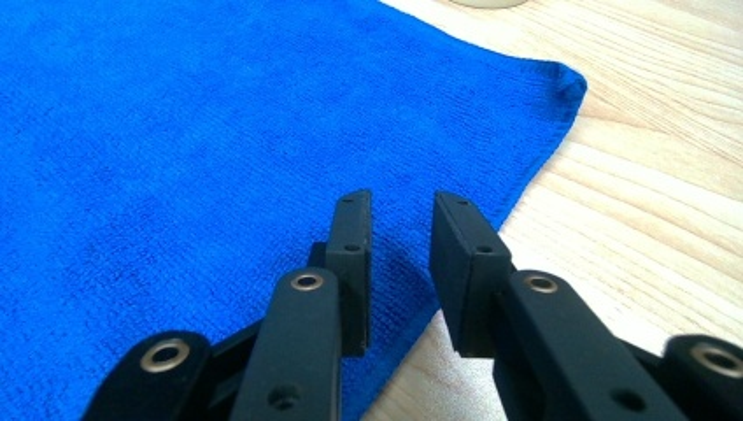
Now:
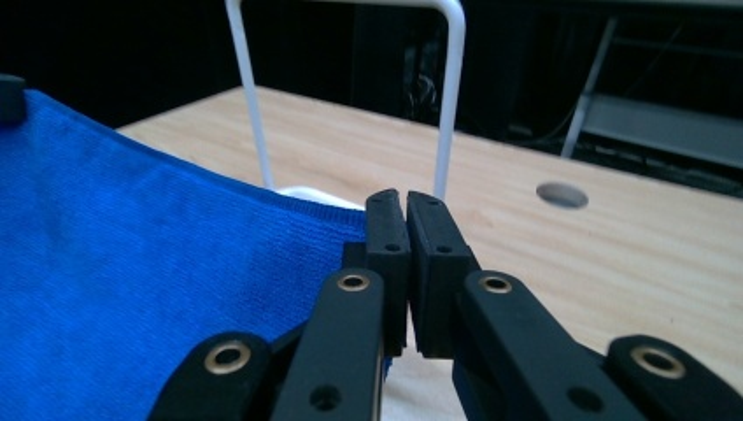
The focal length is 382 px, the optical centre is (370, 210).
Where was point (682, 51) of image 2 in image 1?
out of view
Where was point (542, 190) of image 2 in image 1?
out of view
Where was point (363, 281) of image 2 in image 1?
on the gripper
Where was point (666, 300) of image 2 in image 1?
out of view
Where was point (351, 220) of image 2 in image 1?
moved
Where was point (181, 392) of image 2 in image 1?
on the gripper
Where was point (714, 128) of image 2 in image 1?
out of view
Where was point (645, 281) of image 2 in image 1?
out of view
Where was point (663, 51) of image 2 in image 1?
out of view
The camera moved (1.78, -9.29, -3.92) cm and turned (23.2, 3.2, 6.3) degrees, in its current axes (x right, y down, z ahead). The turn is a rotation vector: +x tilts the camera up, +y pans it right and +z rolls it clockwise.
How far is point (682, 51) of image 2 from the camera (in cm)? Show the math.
Same point in image 1: out of view, so can't triangulate
Depth ≈ 136.6 cm
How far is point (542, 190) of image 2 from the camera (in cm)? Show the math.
Same point in image 1: out of view, so can't triangulate
Depth ≈ 39.5 cm
